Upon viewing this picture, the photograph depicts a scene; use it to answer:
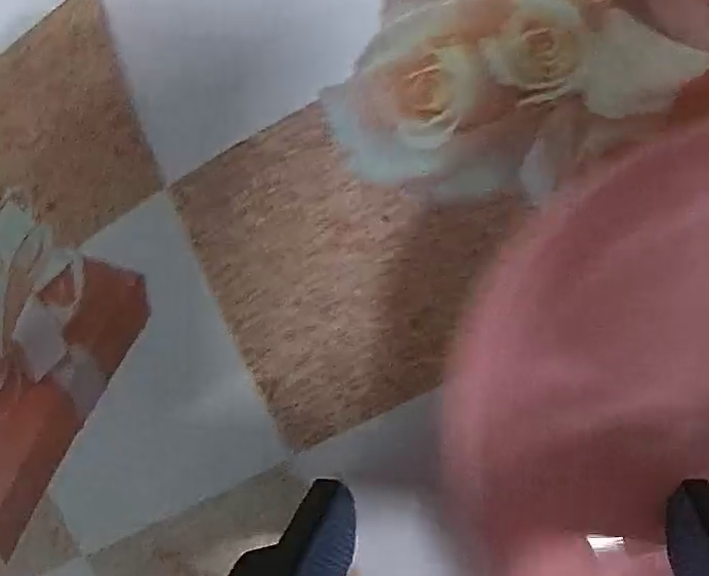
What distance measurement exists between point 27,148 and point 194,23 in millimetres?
56

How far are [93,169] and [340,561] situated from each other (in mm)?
108

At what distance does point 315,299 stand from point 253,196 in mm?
27

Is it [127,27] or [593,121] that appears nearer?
[593,121]

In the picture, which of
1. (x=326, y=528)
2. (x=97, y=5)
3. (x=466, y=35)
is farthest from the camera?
(x=97, y=5)

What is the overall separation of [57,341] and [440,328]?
9.7 cm

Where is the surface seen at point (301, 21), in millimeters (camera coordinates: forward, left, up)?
(138, 15, 61)

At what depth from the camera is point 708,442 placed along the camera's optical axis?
11.0 cm

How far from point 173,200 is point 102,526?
0.273ft

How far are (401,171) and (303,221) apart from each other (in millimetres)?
23

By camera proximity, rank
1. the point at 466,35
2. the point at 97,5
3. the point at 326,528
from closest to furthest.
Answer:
the point at 326,528 < the point at 466,35 < the point at 97,5

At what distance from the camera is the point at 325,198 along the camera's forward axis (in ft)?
0.445

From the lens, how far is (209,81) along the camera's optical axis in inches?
5.60

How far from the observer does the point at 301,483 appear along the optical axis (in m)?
0.136

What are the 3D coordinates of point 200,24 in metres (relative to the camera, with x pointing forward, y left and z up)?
(0.143, 0.040, 0.064)

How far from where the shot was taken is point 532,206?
126mm

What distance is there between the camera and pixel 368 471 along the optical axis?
0.133 m

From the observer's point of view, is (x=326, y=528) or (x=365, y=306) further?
(x=365, y=306)

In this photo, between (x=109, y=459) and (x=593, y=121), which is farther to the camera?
(x=109, y=459)

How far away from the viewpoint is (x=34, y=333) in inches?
5.98

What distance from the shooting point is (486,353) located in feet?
0.351

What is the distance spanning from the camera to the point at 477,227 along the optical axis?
0.422 ft

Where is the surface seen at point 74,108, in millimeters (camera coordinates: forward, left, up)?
(150, 75, 46)
